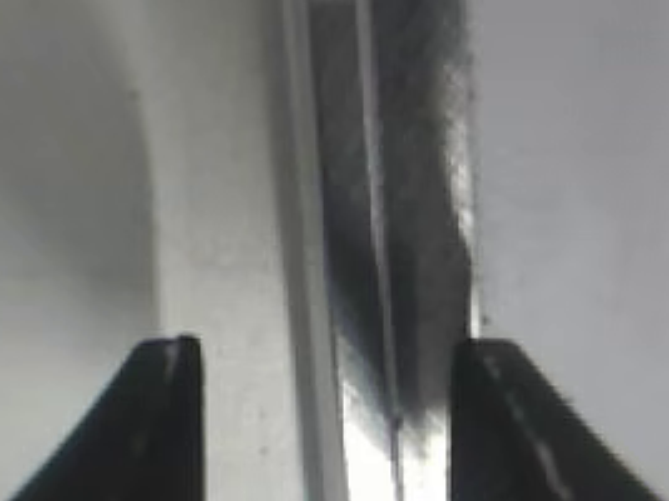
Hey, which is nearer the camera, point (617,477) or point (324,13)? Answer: Point (617,477), by the look of it.
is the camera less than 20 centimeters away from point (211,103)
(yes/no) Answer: yes
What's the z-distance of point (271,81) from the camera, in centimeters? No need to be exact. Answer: Approximately 12 centimeters.
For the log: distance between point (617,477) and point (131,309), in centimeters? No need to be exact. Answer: Around 6 centimeters.
